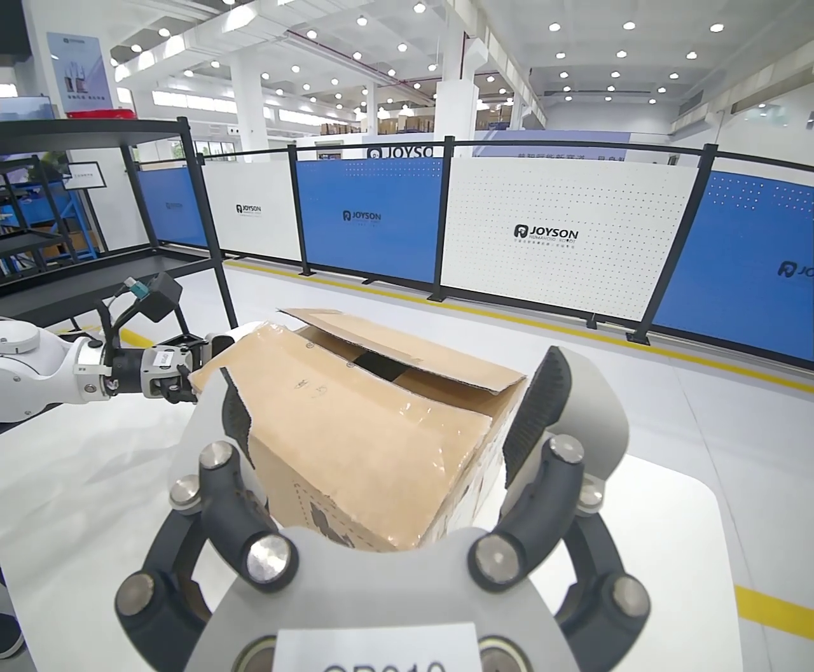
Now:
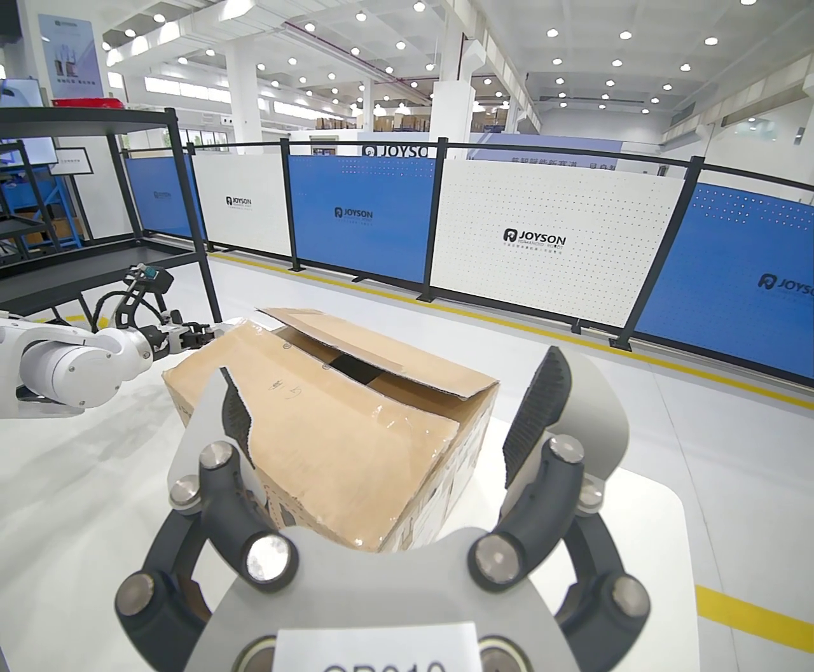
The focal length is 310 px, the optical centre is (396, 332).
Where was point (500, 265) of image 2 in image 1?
[511, 262]
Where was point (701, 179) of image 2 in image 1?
[714, 167]
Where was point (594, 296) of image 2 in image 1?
[609, 290]
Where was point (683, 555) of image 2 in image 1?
[720, 549]
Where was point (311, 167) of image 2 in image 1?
[317, 172]
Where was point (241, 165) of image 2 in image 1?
[249, 172]
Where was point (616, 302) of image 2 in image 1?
[632, 295]
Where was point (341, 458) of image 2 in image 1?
[372, 456]
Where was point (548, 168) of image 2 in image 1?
[557, 162]
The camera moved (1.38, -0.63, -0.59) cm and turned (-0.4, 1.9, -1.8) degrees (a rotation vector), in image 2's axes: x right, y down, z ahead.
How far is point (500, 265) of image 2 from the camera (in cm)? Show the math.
Same point in image 1: (511, 262)
Lens distortion: small
Corrected for the turn = (511, 262) rotated by (0.4, -1.9, 1.8) degrees = (502, 264)
Disparity in x = 502 - 500 = 2 px, too small to triangulate
Depth ~ 233.5 cm
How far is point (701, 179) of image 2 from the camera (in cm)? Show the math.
Same point in image 1: (714, 167)
Lens distortion: too large to triangulate
Depth ~ 165.1 cm
